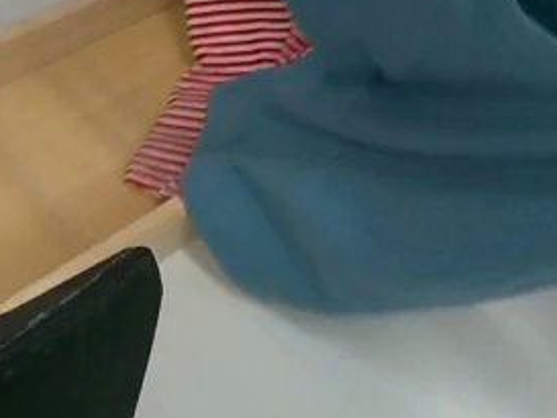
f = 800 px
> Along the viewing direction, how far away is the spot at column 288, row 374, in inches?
23.7 inches
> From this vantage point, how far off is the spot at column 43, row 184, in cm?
67.4 centimeters
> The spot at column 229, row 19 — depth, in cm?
70.1 centimeters
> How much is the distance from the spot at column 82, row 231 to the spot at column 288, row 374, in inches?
7.8 inches
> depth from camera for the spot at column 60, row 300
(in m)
0.122 meters
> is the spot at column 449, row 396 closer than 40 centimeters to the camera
No
